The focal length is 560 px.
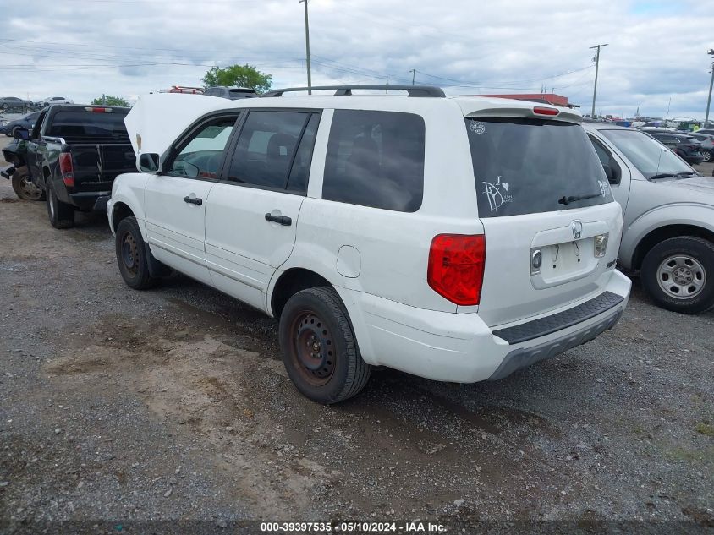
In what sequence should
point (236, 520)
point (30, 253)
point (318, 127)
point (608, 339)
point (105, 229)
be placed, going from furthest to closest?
1. point (105, 229)
2. point (30, 253)
3. point (608, 339)
4. point (318, 127)
5. point (236, 520)

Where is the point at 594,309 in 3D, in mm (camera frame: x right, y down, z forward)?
(1482, 264, 3503)

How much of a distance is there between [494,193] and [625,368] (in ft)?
7.54

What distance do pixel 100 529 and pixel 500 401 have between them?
2488 mm

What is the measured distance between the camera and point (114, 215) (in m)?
5.98

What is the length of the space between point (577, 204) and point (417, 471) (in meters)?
1.82

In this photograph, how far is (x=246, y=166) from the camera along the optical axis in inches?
161

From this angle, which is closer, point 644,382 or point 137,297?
point 644,382

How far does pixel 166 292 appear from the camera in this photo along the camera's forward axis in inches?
232

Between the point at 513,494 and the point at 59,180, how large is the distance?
794 cm

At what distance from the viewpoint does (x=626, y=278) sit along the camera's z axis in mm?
3999

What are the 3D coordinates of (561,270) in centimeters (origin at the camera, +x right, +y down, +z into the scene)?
(118, 2, 324)

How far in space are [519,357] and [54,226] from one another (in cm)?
863

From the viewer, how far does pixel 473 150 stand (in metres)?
2.89

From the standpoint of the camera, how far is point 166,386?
3.87 meters

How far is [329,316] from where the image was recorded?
10.9 ft

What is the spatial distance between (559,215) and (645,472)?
148 cm

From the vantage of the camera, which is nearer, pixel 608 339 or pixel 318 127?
pixel 318 127

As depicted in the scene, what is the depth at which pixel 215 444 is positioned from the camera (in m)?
3.21

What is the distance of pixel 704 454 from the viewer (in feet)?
10.6

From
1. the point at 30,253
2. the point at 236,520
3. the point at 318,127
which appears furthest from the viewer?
the point at 30,253

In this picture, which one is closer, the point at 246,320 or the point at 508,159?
the point at 508,159

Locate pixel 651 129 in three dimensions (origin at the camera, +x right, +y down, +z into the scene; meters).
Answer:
(4.54, -2.12, 8.63)
